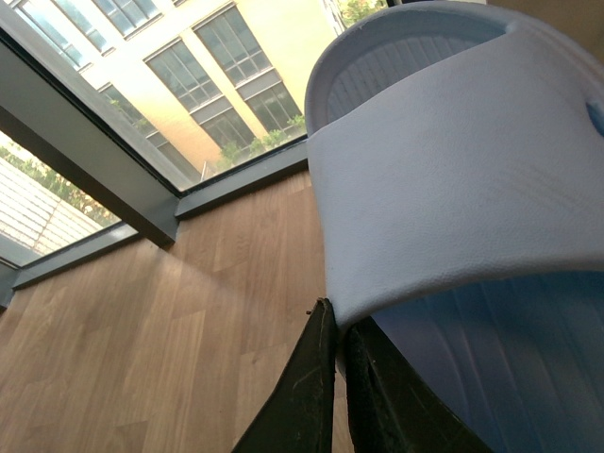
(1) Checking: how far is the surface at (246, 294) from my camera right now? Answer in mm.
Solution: Somewhere near 892 mm.
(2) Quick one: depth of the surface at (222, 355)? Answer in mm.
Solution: Depth: 822 mm.
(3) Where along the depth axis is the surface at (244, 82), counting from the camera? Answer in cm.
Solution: 105.7 cm, roughly.
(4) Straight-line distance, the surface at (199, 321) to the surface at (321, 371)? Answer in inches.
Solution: roughly 35.5 in
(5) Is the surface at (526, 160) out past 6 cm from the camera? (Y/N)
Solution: Y
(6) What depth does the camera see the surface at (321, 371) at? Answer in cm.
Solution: The surface at (321, 371) sits about 7.2 cm away.
